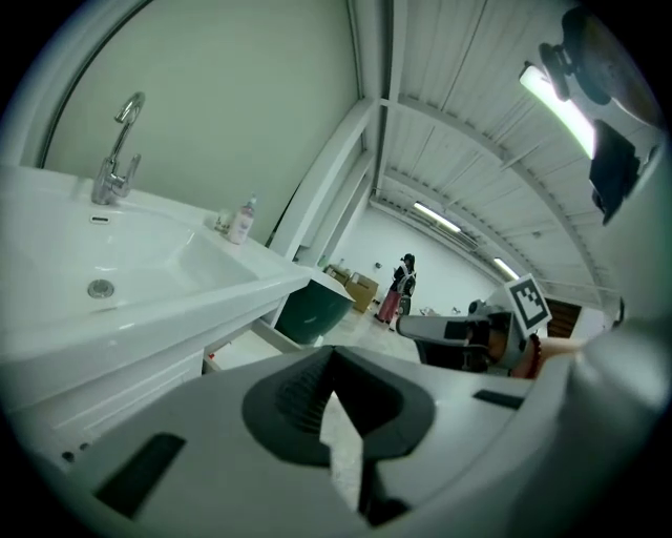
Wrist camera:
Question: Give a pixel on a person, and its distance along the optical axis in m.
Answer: x=401, y=286, 2.619 meters

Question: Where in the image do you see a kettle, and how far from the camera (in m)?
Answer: not in the image

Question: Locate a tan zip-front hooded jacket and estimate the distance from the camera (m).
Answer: tan zip-front hooded jacket not found

